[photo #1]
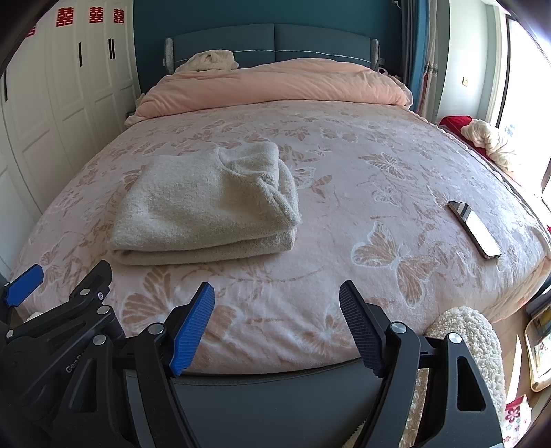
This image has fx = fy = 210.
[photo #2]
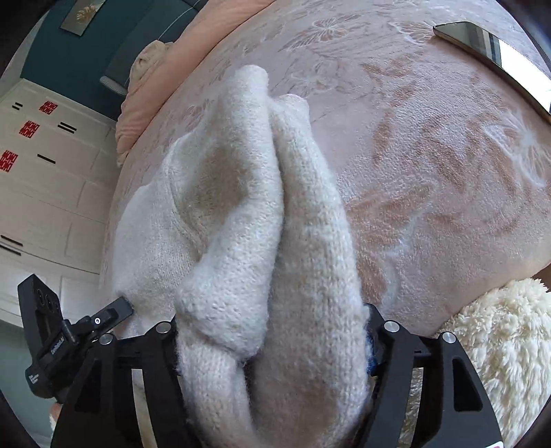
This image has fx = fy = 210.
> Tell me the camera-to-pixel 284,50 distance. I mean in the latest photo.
24.4 centimetres
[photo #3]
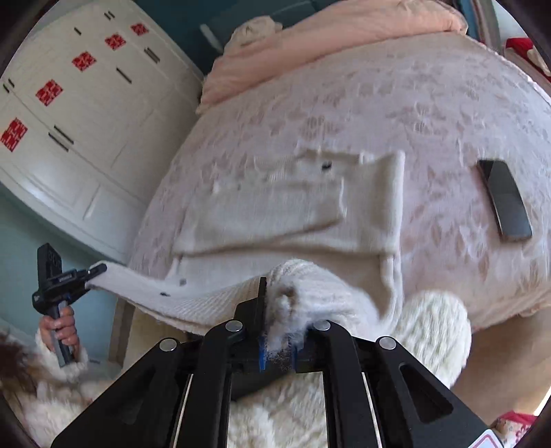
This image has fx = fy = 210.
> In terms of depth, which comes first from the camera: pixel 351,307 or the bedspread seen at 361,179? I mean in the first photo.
pixel 351,307
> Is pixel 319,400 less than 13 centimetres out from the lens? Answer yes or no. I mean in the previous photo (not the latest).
yes
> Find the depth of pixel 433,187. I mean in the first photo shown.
40.0 centimetres
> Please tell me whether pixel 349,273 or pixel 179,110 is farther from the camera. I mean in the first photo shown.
pixel 179,110
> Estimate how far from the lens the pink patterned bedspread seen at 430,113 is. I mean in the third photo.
33.0 centimetres
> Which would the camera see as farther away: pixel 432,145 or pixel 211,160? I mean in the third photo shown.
pixel 211,160
